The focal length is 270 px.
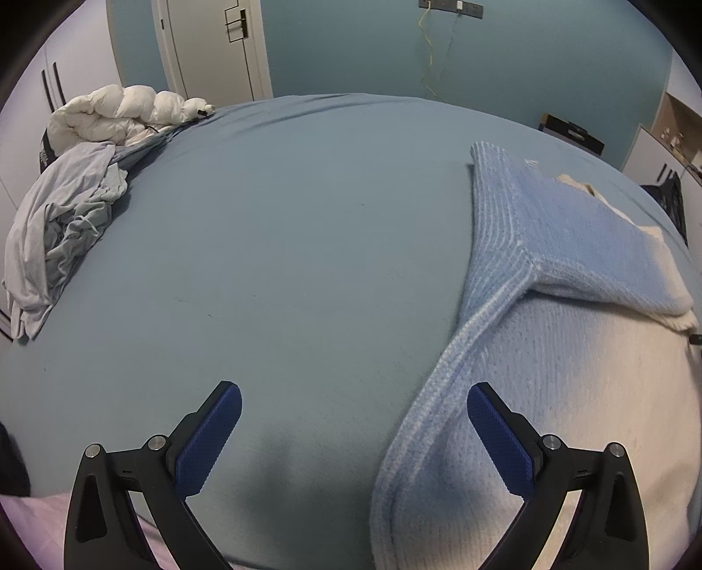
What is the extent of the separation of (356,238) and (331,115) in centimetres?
42.6

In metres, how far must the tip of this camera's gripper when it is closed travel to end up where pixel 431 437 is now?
0.072

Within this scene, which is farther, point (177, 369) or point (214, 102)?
point (214, 102)

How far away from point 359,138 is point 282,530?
1.756 feet

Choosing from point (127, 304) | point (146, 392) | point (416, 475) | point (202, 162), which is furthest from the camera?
point (202, 162)

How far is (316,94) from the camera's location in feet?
4.240

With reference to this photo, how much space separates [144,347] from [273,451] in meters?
0.171

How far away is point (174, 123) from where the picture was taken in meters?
0.514

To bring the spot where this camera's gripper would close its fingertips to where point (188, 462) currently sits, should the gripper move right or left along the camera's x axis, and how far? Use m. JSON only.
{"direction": "left", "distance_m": 0.051}

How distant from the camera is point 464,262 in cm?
25.4

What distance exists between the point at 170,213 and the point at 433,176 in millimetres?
392

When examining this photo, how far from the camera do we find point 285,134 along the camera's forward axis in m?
0.444

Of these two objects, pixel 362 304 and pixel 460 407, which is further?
pixel 362 304

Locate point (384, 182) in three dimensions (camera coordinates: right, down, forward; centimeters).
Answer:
(3.8, -16.3, 33.3)

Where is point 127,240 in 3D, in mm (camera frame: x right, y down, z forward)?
(-351, -100, 302)

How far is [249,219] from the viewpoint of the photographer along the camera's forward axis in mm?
302

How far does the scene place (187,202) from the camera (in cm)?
33.6

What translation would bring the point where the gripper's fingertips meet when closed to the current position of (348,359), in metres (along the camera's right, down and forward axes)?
(-0.005, 0.007, 0.077)

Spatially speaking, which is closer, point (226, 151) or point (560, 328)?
point (560, 328)

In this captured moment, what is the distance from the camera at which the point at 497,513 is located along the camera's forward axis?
127 mm

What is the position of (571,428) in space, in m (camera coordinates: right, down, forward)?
(0.187, 0.106, 0.161)

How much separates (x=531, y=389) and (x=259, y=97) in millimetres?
2015

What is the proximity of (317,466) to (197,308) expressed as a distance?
18.4 cm

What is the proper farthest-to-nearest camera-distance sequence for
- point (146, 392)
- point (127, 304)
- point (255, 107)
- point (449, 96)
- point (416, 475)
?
1. point (449, 96)
2. point (255, 107)
3. point (127, 304)
4. point (146, 392)
5. point (416, 475)

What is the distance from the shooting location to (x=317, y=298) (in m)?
0.238

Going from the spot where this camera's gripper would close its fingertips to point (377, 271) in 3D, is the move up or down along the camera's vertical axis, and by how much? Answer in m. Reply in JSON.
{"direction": "up", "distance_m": 0.067}

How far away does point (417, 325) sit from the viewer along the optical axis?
22.1cm
